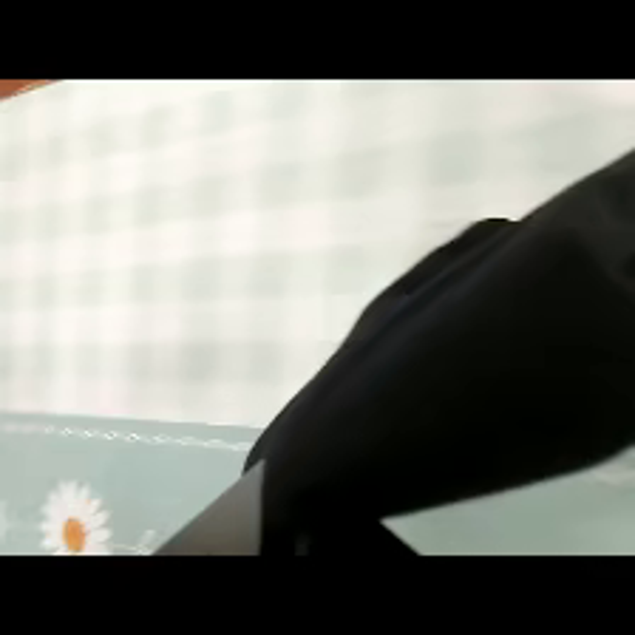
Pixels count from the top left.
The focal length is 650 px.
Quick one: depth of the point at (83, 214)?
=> around 72.4 centimeters
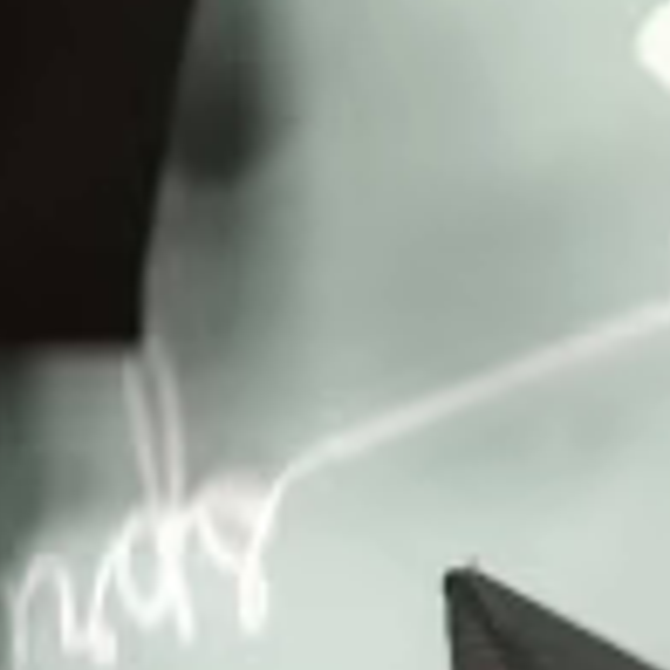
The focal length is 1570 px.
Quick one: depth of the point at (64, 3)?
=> around 20.1 centimeters
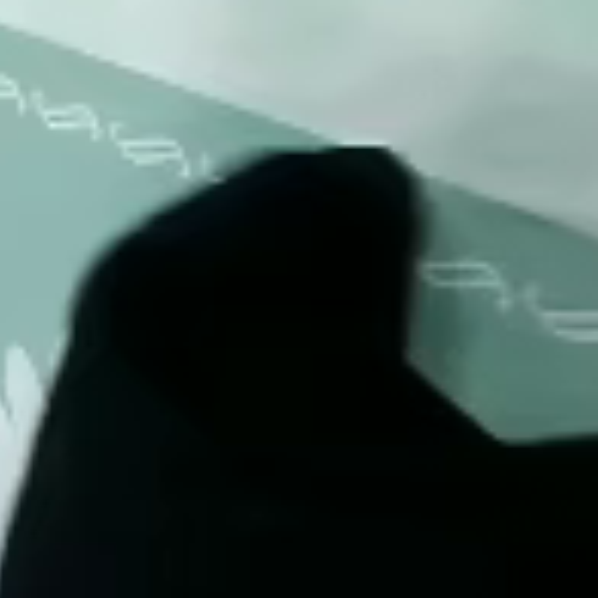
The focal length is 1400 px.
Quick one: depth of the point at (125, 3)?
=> around 42.9 centimeters
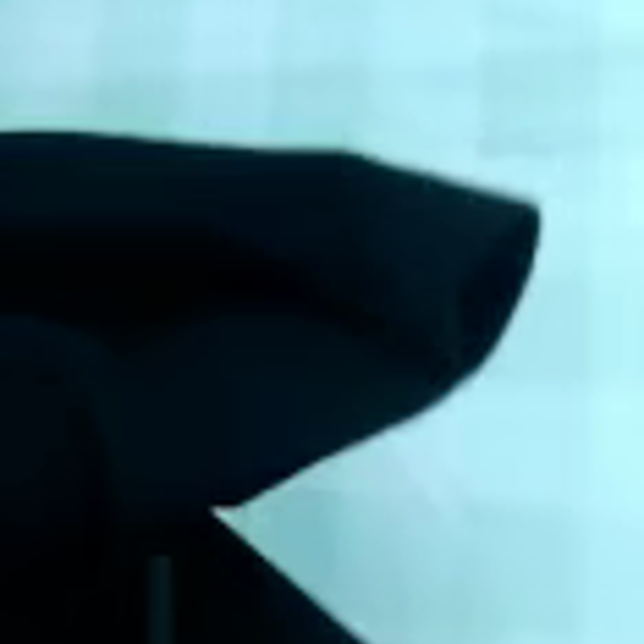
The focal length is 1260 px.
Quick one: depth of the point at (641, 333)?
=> around 41.4 centimeters
